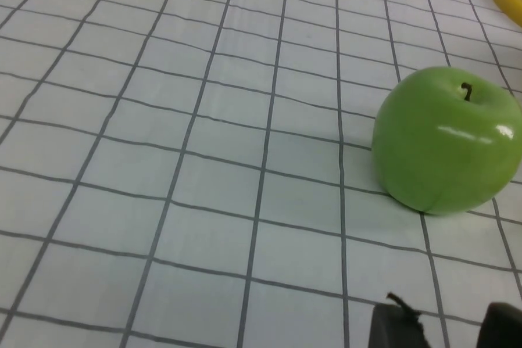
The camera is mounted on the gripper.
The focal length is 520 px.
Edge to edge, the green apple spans 8 centimeters.
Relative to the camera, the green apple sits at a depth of 26 centimeters.
